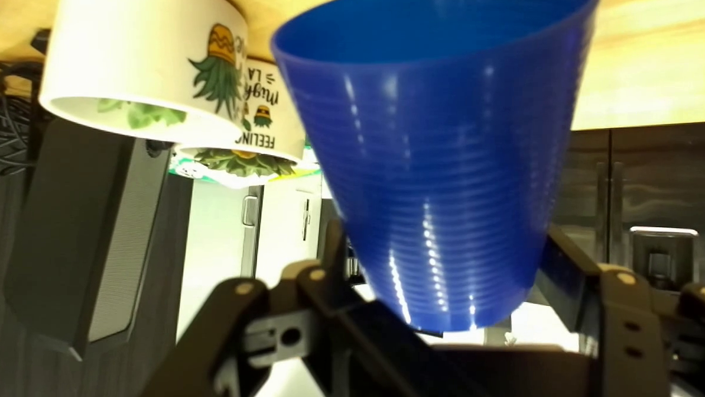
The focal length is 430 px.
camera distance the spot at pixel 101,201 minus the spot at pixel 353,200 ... 4.9 inches
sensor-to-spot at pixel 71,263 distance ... 9.2 inches
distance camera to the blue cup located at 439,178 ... 3.8 inches
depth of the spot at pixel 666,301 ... 4.6 inches
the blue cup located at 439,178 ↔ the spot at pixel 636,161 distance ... 109.0 inches
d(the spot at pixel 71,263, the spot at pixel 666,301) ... 10.4 inches
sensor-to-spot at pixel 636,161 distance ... 93.5 inches
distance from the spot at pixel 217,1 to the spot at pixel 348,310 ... 5.8 inches
